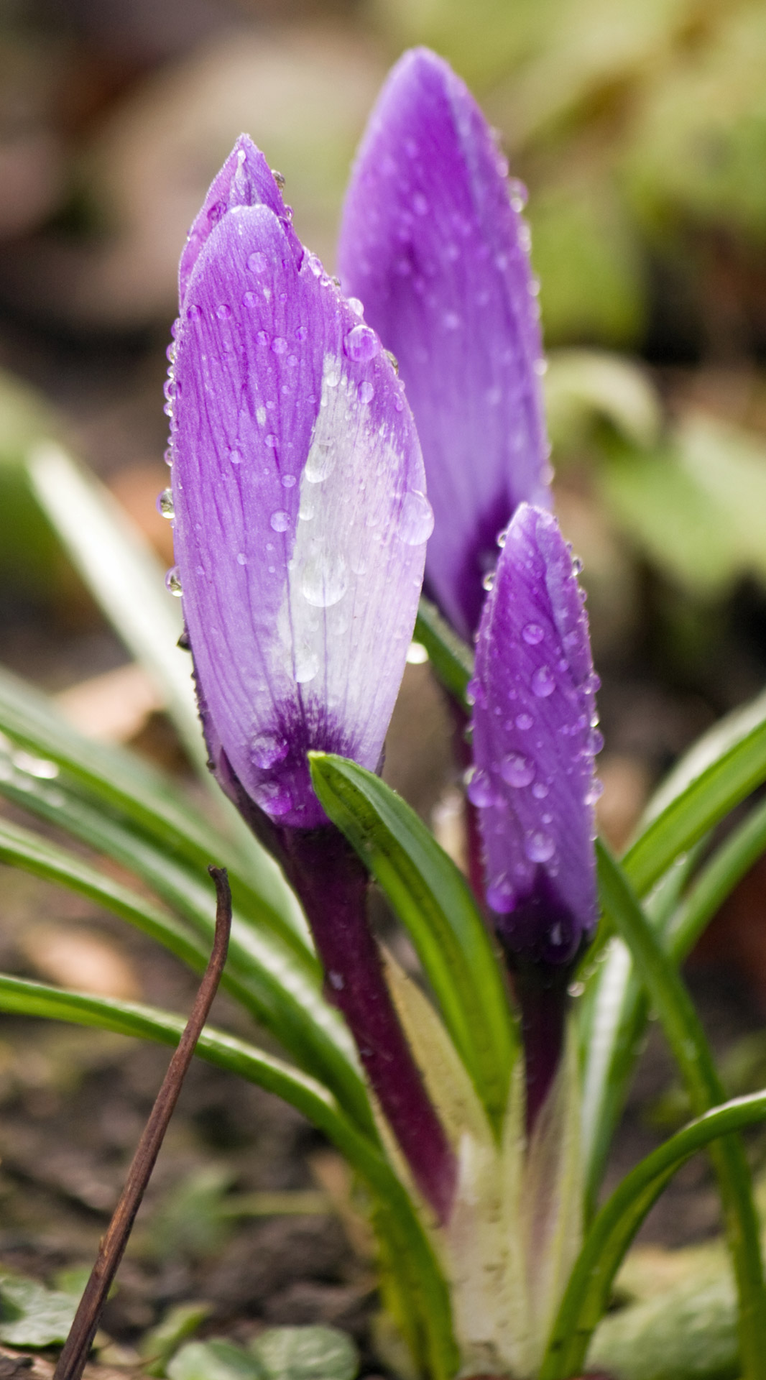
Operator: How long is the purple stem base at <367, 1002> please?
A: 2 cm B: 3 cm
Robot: B
